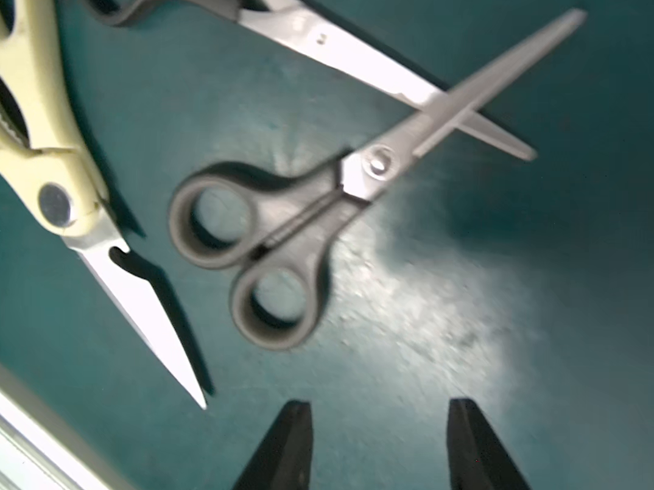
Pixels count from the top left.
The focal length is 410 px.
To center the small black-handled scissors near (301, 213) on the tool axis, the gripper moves 2.1 cm to the left and 2.4 cm up.
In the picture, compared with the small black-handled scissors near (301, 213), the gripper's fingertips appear lower.
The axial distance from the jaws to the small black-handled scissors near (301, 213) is 5.4 cm.
